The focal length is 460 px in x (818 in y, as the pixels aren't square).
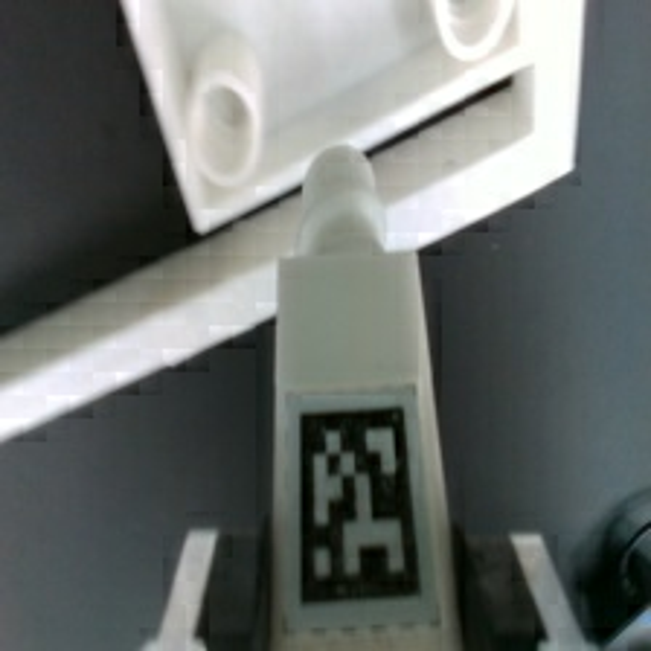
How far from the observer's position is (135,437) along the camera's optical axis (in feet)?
1.06

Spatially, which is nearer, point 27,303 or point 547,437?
point 27,303

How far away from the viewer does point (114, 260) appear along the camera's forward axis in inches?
10.59

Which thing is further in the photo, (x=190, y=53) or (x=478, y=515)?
(x=478, y=515)

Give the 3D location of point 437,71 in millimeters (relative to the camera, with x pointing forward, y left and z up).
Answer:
(231, -54, 71)

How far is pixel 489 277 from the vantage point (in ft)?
0.99

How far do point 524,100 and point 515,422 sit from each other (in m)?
0.17

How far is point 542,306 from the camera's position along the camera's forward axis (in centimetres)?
31.6

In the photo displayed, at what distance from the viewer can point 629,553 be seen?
0.43 meters

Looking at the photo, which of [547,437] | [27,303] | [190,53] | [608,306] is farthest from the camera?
[547,437]

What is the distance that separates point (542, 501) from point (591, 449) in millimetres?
47

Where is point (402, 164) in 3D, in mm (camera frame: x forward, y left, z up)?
(250, -39, 48)

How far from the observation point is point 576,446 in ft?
1.23

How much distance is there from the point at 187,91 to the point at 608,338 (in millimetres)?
301

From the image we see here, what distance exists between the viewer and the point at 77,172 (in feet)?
0.81

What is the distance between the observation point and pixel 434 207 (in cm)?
24.2

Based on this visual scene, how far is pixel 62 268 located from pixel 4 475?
0.12 m

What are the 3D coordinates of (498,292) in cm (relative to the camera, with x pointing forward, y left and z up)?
(30.7, -11.2, 1.1)

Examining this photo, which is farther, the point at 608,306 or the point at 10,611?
the point at 10,611

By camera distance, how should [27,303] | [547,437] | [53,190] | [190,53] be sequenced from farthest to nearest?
1. [547,437]
2. [27,303]
3. [53,190]
4. [190,53]

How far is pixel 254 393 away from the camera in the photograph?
0.32m

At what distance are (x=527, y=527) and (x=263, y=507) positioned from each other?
0.769ft

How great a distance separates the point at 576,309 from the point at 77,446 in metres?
0.35
